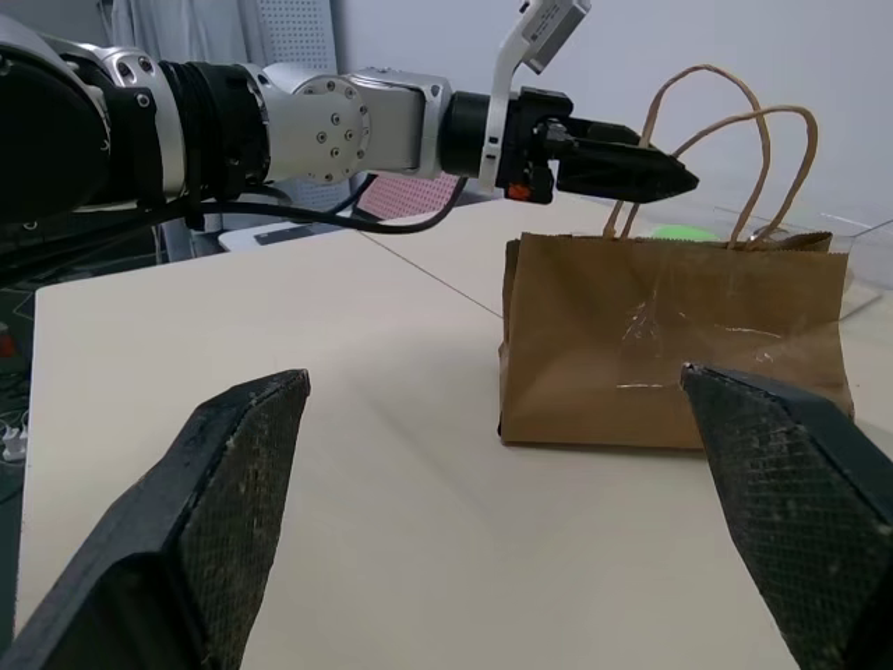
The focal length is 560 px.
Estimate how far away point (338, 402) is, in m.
0.404
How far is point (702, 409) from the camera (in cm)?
9.6
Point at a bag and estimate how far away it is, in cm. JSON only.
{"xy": [671, 348], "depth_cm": 34.4}
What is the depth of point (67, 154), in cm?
21.1
